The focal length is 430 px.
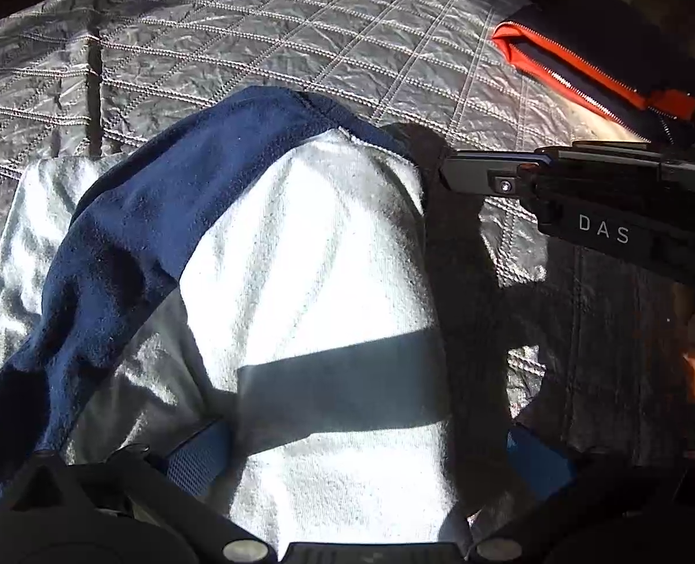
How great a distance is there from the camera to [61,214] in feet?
0.636

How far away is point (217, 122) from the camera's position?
175mm

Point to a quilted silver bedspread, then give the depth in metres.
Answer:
(235, 36), 0.307 metres

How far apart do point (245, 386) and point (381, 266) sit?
6.6 centimetres

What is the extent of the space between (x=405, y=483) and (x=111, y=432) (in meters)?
0.101

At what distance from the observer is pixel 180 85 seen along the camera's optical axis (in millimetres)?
264

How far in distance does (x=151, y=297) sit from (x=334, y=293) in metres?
0.071

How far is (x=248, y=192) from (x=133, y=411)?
0.093 metres

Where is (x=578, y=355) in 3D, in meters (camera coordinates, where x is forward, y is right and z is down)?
(0.207, 0.124, 0.038)

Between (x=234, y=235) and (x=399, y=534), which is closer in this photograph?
(x=399, y=534)

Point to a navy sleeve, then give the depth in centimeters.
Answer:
(142,256), 16.1 centimeters

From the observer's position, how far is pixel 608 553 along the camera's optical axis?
4.8cm

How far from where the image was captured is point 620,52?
0.866ft

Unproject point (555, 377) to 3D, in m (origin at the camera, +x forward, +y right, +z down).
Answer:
(0.198, 0.106, 0.047)

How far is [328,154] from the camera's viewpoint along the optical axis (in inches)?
6.76

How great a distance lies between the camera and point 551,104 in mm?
339

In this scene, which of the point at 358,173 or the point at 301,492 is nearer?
the point at 301,492

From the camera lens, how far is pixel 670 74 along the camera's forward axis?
25.7 cm

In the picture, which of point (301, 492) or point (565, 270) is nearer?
point (301, 492)
